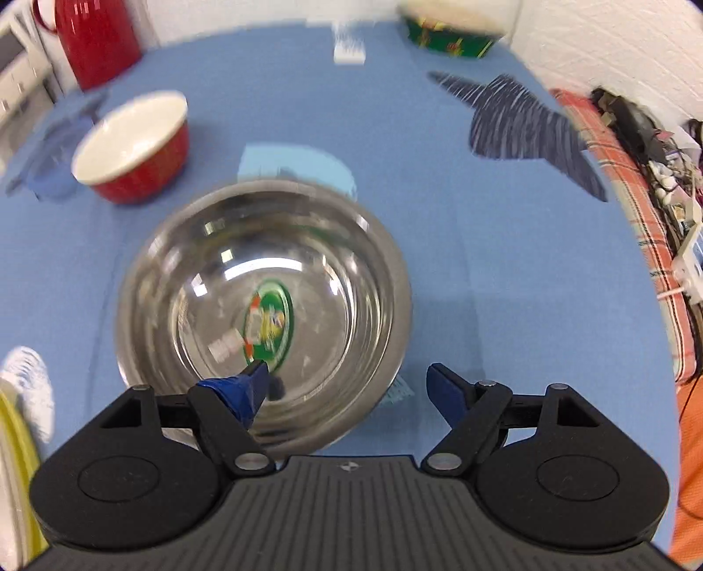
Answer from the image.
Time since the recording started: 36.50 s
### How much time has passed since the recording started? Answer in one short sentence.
36.50 s have passed since the recording started.

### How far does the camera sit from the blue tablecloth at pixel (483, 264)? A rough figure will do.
21 centimetres

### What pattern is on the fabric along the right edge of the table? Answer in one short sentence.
It has a plaid pattern of crossing lines.

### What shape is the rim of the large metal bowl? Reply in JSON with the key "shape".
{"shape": "round"}

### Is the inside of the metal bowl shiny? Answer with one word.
Yes

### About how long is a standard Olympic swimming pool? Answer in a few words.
50 metres long

